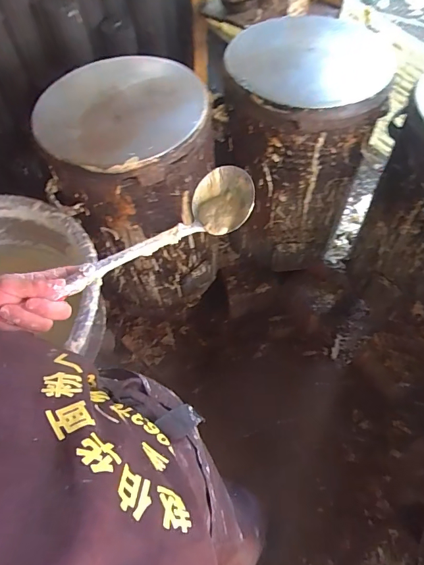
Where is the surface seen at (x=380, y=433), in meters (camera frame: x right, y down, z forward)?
(0.552, 0.494, 1.299)

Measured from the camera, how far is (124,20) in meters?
1.20

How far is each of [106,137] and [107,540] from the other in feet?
2.41

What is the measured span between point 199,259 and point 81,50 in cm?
73.5

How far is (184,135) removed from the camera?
0.80m

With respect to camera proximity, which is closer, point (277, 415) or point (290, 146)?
point (290, 146)

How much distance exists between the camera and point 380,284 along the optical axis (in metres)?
1.14

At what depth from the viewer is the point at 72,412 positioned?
0.31m

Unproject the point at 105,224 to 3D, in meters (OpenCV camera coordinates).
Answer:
(-0.244, -0.134, 0.914)

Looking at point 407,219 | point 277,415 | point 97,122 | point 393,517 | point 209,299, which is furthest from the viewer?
point 209,299

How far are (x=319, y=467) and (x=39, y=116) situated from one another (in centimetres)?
124.8

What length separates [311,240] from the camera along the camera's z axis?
1.20 metres

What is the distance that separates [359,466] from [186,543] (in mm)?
1151

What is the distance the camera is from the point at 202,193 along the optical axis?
22.06 inches

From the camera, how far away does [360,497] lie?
119.9 centimetres

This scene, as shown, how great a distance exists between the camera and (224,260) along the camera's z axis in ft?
4.63

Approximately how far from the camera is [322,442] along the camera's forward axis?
4.275 feet

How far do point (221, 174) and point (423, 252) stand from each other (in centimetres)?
64.9

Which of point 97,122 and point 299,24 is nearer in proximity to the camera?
point 97,122

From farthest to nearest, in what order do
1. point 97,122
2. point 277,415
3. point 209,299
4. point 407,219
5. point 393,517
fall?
point 209,299, point 277,415, point 393,517, point 407,219, point 97,122

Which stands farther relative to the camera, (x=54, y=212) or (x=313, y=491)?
(x=313, y=491)

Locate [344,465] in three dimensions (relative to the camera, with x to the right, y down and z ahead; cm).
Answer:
(42.0, 58.1, 125.9)

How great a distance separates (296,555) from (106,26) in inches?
66.54
